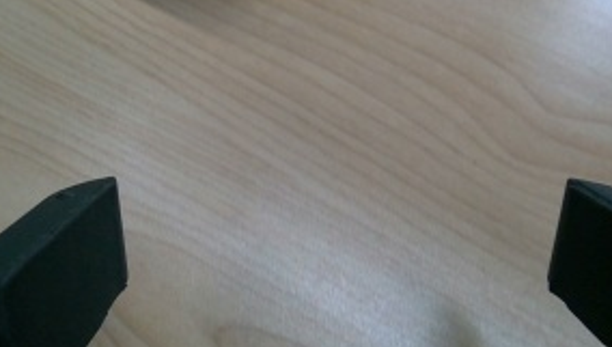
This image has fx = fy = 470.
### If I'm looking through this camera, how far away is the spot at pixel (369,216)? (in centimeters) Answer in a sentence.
The distance between the lens and the spot at pixel (369,216) is 13.5 centimeters.

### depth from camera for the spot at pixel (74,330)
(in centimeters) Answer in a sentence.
The spot at pixel (74,330) lies at roughly 7.1 centimeters from the camera.

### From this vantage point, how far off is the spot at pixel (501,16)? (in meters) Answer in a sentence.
From the viewpoint of this photo, the spot at pixel (501,16) is 0.185 meters away.

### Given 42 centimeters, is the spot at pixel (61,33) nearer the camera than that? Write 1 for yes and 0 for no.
1

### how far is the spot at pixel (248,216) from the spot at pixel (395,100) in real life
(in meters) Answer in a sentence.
The estimated distance from the spot at pixel (248,216) to the spot at pixel (395,100) is 0.065 meters.

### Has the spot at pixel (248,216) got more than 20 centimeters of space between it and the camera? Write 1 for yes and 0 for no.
0

